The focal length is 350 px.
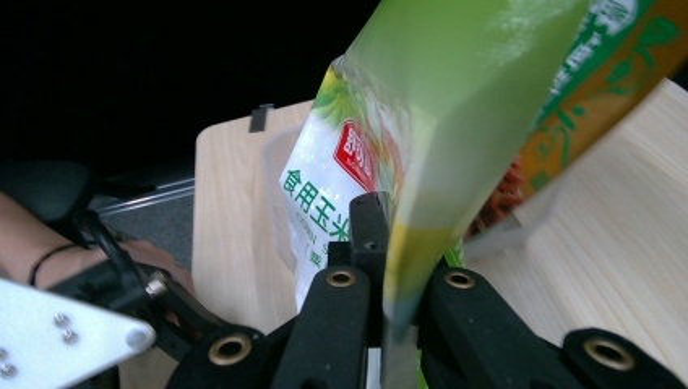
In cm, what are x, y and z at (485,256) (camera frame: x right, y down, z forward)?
(13.4, 5.7, 32.9)

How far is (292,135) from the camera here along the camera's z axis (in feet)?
1.093

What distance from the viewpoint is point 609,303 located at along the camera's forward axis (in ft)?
0.950

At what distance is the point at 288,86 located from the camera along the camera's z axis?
0.983 m

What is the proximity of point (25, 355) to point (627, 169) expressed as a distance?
19.21 inches

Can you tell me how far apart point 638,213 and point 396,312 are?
37.5 centimetres

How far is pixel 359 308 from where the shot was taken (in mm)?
64

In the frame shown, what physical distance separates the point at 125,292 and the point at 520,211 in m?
0.330

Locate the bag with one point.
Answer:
(422,138)

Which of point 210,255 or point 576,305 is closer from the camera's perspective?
point 576,305

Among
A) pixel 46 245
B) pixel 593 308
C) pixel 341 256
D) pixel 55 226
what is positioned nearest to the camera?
pixel 341 256

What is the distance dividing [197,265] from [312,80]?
73.6 centimetres

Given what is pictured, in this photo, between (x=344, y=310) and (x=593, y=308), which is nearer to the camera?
(x=344, y=310)

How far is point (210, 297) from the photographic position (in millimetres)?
339

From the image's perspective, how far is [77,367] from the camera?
143 millimetres

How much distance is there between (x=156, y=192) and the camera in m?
1.299

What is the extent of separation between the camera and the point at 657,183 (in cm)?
35.0

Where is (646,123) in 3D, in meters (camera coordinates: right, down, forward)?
(0.345, -0.082, 0.397)
